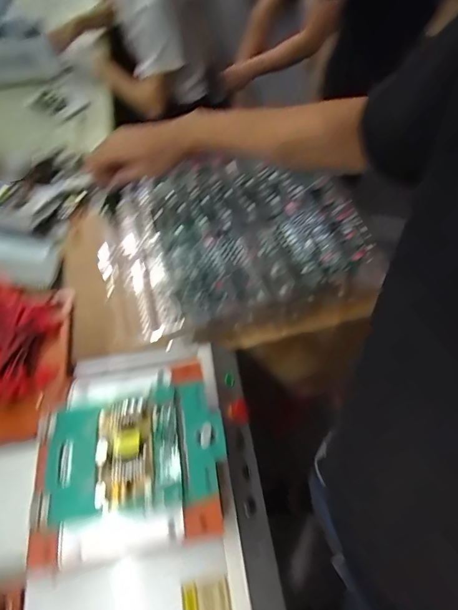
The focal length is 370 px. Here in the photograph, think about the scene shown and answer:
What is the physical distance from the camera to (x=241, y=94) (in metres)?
1.437

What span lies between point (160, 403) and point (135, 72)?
1.206 metres

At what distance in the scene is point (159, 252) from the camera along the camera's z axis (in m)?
0.648

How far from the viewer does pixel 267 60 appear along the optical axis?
4.182ft

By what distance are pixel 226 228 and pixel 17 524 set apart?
52.0 centimetres

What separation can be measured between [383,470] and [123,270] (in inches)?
19.05

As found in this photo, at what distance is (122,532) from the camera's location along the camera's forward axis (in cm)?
38.3

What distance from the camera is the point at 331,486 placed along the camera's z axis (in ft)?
1.544

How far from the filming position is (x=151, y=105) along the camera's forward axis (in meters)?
1.157

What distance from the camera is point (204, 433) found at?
42.1 cm

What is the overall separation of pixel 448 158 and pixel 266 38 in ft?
4.302

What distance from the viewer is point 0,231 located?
0.776 m

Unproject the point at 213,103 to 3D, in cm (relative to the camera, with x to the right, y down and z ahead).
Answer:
(-5.5, -72.3, 132.4)

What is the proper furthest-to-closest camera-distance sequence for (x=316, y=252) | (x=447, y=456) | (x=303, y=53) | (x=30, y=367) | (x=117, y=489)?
(x=303, y=53) > (x=316, y=252) > (x=30, y=367) > (x=447, y=456) > (x=117, y=489)

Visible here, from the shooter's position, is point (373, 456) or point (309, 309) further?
point (309, 309)

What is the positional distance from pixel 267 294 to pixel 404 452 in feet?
0.984

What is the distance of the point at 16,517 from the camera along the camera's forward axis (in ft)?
1.495

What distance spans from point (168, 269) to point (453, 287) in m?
0.425

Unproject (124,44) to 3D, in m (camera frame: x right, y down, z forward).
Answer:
(-0.312, -0.778, 1.105)

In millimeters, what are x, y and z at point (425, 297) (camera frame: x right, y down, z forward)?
(260, -9, 489)

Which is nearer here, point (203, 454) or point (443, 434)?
point (203, 454)

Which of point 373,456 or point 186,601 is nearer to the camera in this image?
point 186,601

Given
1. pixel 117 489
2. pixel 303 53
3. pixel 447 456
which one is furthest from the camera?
pixel 303 53
